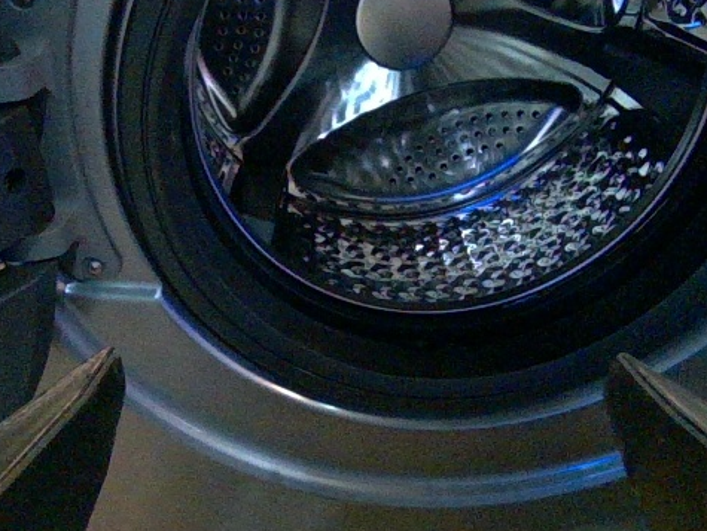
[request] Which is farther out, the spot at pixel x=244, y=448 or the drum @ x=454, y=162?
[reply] the drum @ x=454, y=162
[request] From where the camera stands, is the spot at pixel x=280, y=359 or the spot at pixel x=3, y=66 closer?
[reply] the spot at pixel x=3, y=66
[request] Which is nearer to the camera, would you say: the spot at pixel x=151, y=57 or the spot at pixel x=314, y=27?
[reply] the spot at pixel x=151, y=57
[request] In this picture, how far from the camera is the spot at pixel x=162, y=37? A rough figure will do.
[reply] 26 centimetres
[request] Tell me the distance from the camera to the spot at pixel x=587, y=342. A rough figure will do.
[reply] 40 centimetres
